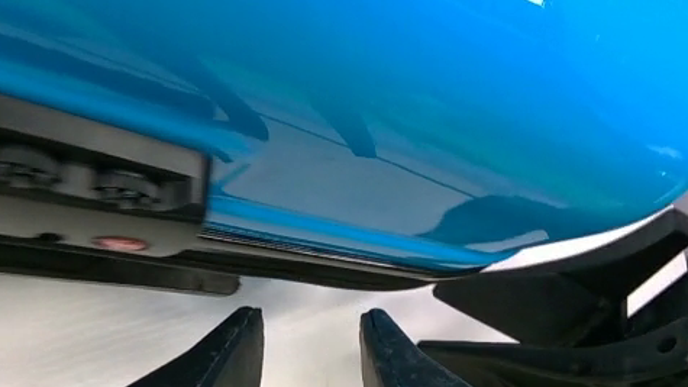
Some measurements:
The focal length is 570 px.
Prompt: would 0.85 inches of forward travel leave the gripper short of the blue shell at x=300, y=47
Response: no

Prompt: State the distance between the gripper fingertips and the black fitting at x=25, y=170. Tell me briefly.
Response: 3.0 inches in a straight line.

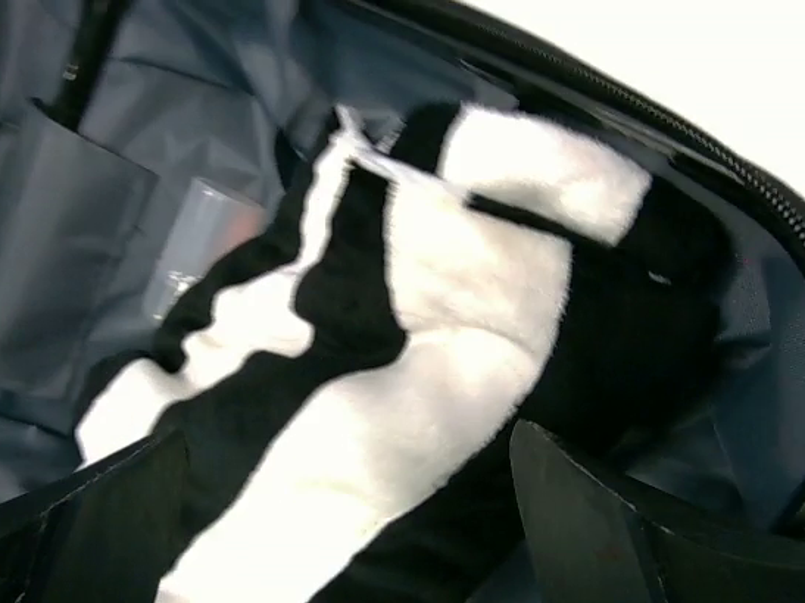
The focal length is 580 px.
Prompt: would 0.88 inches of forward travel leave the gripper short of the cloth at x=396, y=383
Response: yes

